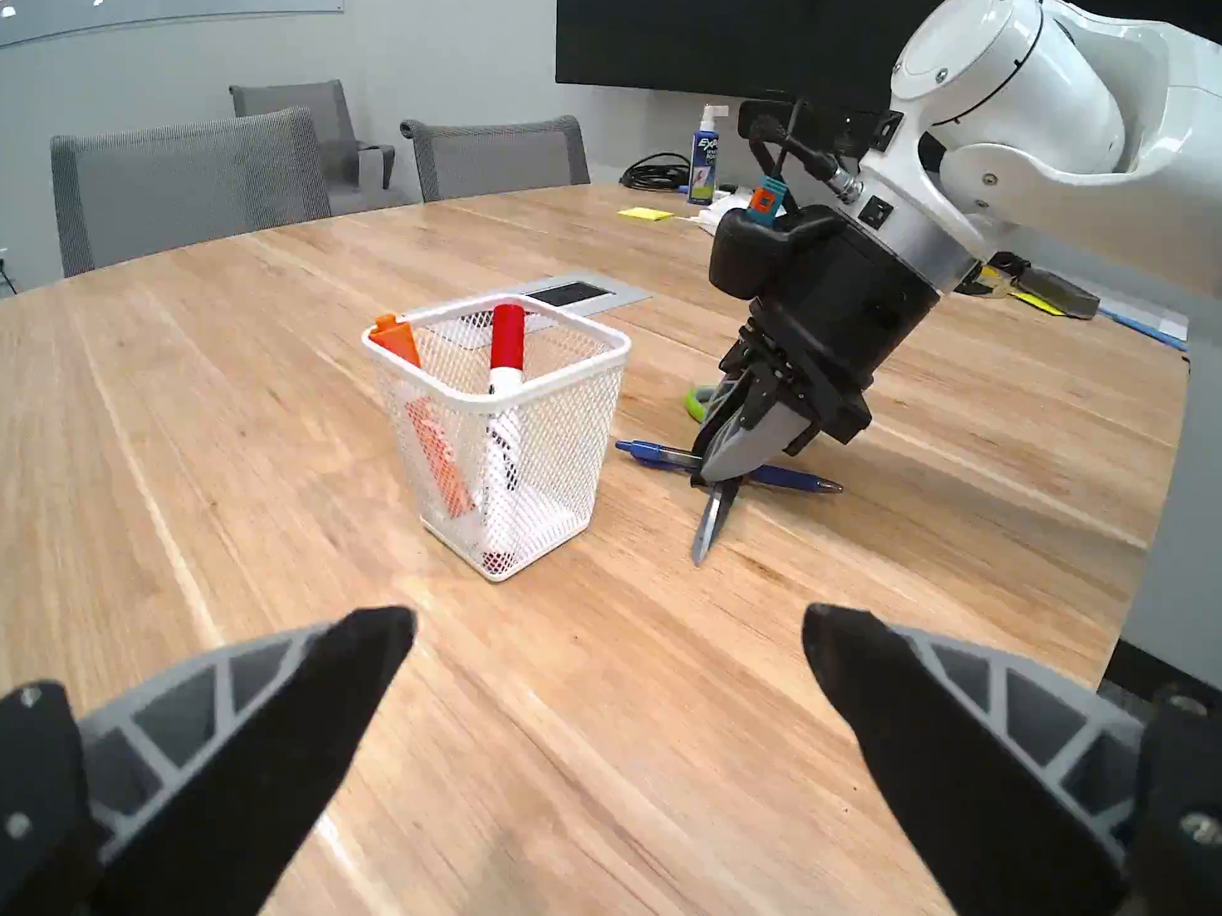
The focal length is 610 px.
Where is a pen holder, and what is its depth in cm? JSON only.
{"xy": [511, 443], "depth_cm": 24.7}
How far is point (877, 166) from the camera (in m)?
0.271
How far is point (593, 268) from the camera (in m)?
0.772
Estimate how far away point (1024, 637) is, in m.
0.284
